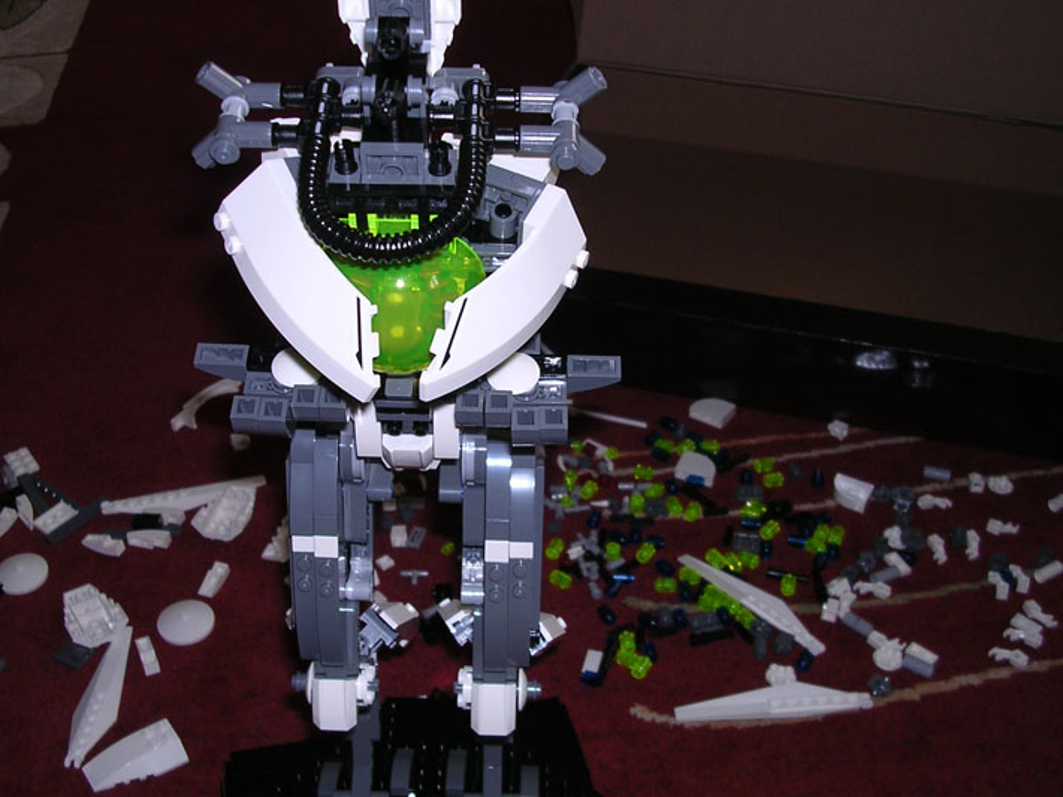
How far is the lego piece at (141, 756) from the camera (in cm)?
63.6
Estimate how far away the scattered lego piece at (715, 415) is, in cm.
88.1
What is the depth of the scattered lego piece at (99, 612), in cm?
72.3
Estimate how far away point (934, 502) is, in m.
0.779
